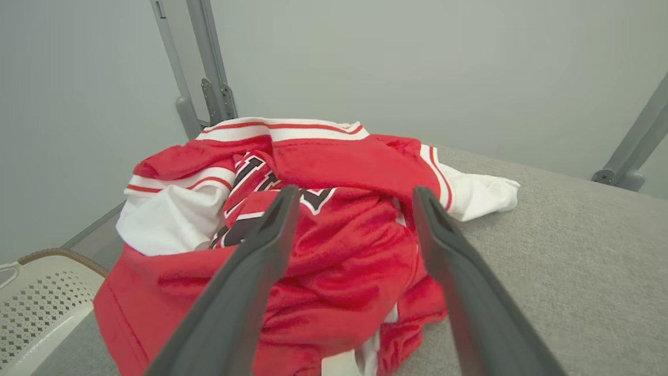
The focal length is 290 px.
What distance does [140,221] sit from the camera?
20.1 cm

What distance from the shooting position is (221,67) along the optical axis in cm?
70.0

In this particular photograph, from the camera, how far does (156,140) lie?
640mm

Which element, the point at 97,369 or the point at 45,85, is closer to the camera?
the point at 97,369

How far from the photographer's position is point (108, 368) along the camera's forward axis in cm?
17.4

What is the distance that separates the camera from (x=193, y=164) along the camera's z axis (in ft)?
0.76

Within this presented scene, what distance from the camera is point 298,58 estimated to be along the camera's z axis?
61.8 cm

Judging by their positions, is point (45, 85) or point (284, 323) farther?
point (45, 85)

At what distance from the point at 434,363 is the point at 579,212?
20.4cm

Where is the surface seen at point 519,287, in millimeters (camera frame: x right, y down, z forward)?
(133, 72, 197)

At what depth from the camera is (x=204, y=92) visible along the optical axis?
29.11 inches

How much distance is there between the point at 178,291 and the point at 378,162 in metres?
0.14

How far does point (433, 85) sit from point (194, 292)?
547 mm

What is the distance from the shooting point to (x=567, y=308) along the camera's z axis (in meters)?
0.18

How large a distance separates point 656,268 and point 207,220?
0.35 metres

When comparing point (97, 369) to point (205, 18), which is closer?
point (97, 369)

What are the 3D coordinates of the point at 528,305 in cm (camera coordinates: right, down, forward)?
(13.4, 8.1, 18.7)
